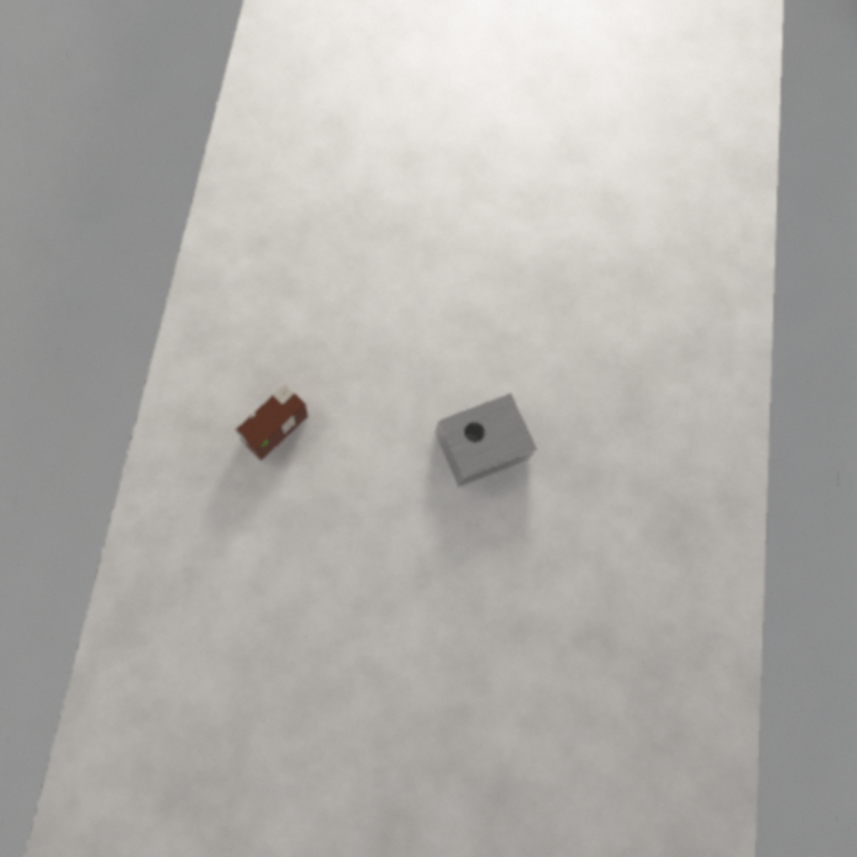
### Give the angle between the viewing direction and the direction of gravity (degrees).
17

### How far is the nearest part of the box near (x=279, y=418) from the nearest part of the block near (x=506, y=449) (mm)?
142

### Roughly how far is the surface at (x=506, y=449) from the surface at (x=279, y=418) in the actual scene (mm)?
241

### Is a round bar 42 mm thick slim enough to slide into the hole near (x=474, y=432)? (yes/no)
No.

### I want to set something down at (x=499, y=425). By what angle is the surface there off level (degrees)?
0

